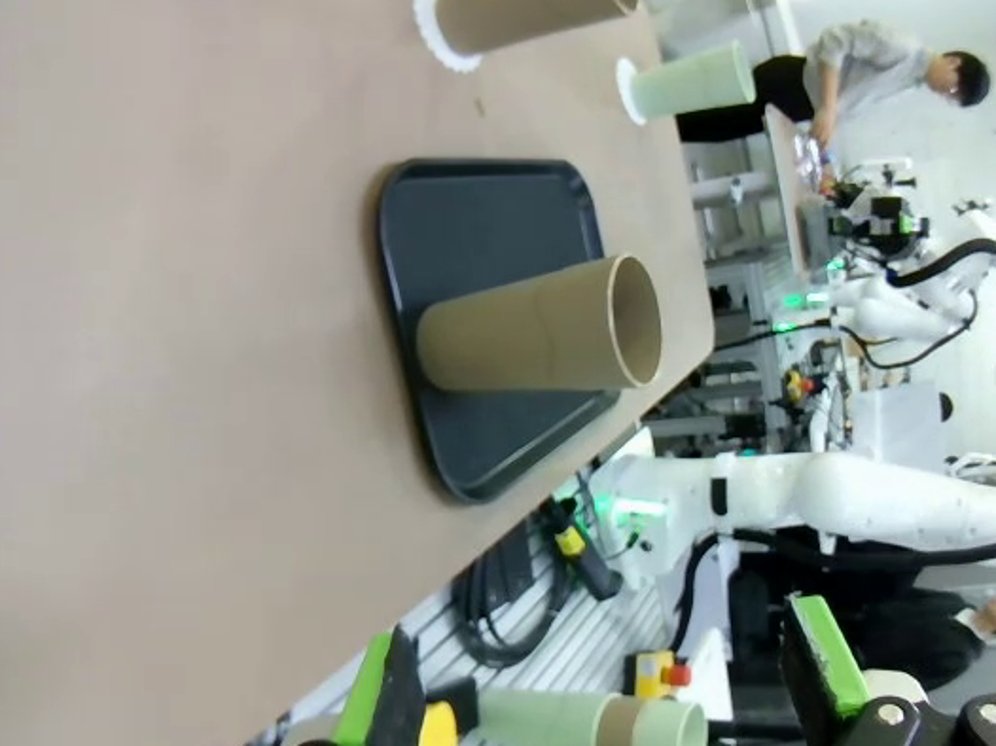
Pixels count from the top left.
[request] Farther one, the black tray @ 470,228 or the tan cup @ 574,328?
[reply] Farther: the black tray
